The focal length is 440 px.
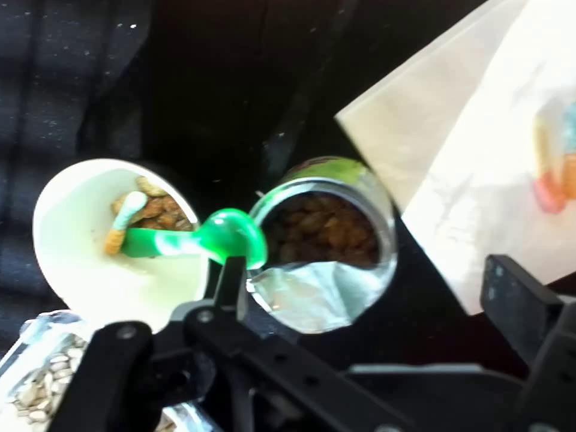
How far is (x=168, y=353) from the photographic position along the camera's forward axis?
0.110m

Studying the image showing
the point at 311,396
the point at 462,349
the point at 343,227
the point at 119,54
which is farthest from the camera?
the point at 462,349

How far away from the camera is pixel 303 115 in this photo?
0.926 feet

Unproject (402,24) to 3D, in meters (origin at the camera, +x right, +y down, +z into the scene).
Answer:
(0.066, -0.110, 0.254)

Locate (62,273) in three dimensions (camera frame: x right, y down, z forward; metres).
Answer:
(-0.146, 0.038, 0.284)

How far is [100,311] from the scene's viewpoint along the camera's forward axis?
28.7 centimetres

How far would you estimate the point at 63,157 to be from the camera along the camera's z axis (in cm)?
32.8

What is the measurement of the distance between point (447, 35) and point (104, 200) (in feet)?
0.789

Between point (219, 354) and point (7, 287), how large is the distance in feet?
1.200

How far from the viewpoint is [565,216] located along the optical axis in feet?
0.886

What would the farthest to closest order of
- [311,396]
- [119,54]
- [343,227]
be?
[119,54] > [343,227] > [311,396]

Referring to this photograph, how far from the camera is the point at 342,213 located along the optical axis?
0.863 ft

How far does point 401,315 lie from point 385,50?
17.9 cm

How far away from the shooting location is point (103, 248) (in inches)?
12.27

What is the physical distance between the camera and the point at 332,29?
0.859 ft

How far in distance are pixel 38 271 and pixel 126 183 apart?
0.457ft

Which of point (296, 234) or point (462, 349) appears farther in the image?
point (462, 349)

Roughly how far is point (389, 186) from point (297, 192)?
0.078m

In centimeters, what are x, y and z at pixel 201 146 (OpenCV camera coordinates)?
(-6.0, -4.8, 30.3)

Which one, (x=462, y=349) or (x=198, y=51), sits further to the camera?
(x=462, y=349)

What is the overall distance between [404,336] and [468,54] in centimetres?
19.2

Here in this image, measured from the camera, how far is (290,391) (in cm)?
8.2

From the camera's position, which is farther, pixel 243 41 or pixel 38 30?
pixel 38 30
